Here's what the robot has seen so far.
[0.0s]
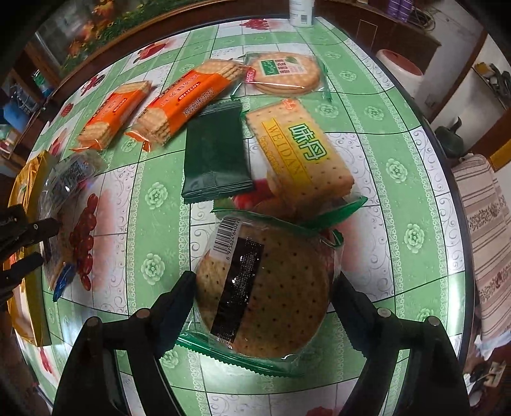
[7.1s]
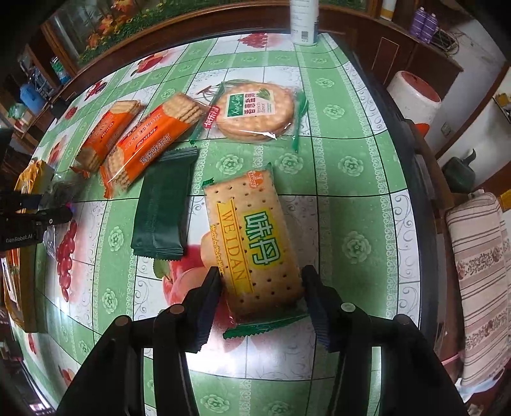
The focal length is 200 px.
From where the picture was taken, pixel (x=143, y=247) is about 129 millimetres away.
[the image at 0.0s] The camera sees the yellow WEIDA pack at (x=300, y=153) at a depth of 116 millimetres.
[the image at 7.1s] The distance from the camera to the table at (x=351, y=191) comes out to 134 millimetres.
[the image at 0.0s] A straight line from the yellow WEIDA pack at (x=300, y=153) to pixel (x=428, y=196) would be 116 millimetres long.
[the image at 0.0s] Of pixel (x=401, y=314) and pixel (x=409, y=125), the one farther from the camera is pixel (x=409, y=125).
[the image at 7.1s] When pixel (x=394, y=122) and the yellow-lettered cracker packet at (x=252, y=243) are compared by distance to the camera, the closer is the yellow-lettered cracker packet at (x=252, y=243).
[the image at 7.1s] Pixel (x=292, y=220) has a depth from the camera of 132 millimetres.
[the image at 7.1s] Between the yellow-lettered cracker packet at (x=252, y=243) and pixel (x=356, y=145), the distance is 122 millimetres.
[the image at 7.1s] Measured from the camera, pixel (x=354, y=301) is 112 millimetres away.
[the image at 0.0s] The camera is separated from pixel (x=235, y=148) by 135 millimetres.
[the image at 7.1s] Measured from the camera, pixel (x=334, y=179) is 139 millimetres away.
